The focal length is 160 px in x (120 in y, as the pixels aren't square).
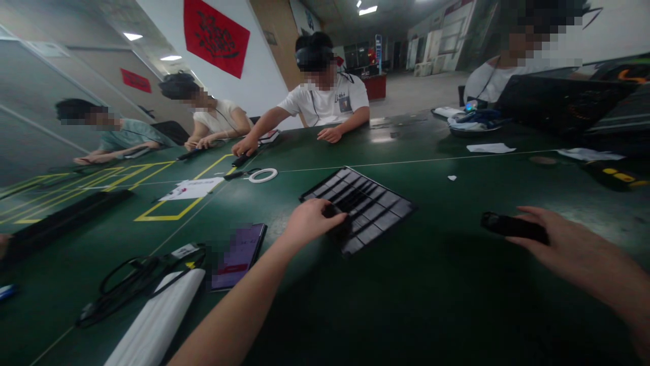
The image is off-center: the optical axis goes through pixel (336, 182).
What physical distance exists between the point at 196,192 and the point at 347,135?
29.61 inches

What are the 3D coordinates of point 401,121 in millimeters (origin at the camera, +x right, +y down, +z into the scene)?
(362, -448, 879)

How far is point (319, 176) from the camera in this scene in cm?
57.5

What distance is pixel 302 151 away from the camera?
77.8cm

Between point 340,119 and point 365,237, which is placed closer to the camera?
point 365,237

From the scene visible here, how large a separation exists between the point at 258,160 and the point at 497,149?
93.5 cm

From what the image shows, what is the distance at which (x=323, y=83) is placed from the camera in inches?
31.72

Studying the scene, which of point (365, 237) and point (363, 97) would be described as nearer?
point (365, 237)

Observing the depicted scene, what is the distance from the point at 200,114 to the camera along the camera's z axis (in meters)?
1.321

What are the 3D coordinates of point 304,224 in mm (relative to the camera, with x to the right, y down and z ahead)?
(-53, 92, 259)

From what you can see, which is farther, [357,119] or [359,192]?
[357,119]

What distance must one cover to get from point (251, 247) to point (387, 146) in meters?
0.634

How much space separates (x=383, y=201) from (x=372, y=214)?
0.038 meters

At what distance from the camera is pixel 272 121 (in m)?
0.887

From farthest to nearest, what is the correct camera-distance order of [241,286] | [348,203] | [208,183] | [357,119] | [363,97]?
[363,97], [357,119], [208,183], [348,203], [241,286]

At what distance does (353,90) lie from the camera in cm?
93.0

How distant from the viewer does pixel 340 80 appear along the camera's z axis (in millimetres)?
935

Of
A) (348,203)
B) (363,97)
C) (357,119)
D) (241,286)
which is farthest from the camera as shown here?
(363,97)

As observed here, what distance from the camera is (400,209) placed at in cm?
26.9

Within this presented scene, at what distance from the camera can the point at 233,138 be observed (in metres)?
1.227

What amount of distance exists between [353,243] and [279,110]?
3.357ft

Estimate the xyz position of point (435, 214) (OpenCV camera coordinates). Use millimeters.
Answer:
(224, 96, 358)

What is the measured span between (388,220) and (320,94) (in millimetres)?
1135
